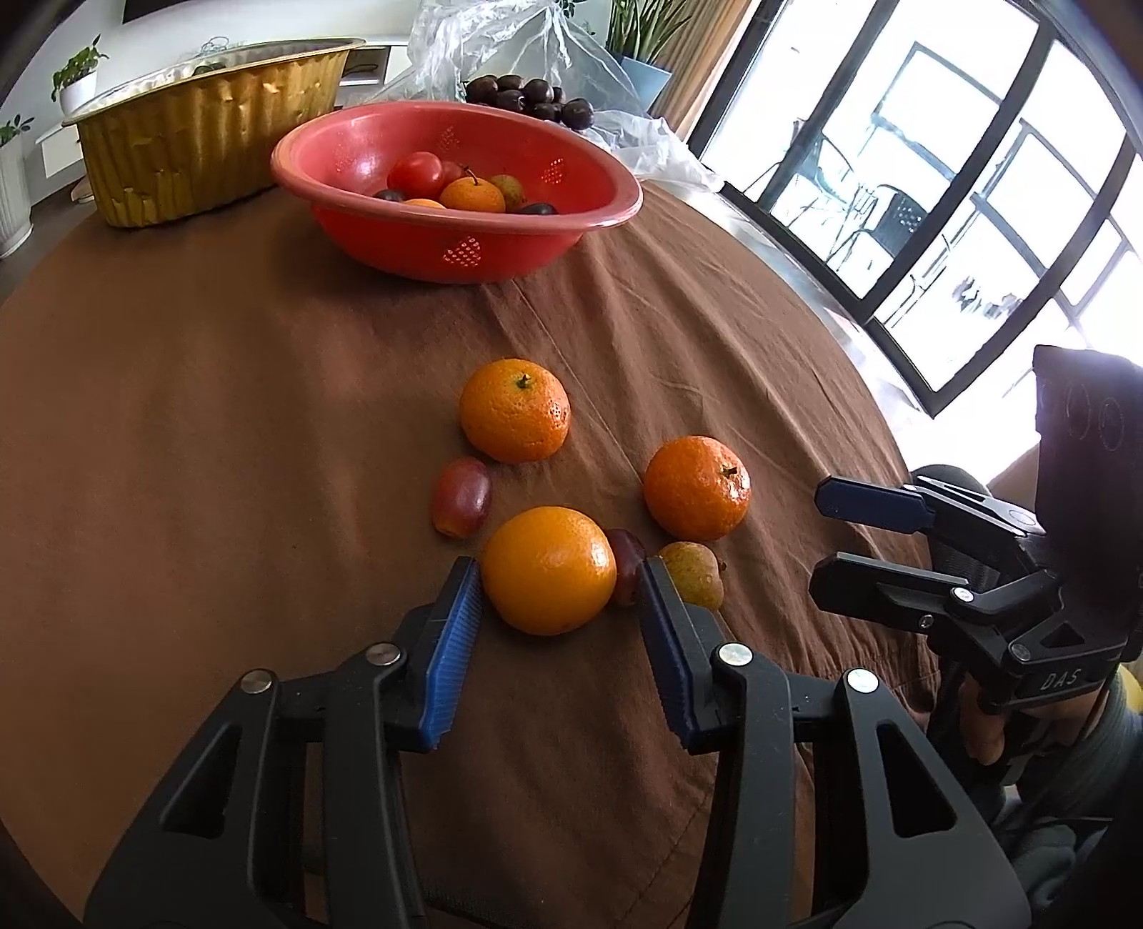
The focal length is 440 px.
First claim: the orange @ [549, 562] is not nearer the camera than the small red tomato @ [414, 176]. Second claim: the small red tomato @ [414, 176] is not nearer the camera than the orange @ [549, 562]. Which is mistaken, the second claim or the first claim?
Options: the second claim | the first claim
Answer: the first claim
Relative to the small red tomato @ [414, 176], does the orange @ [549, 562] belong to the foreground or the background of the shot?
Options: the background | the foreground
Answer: the foreground
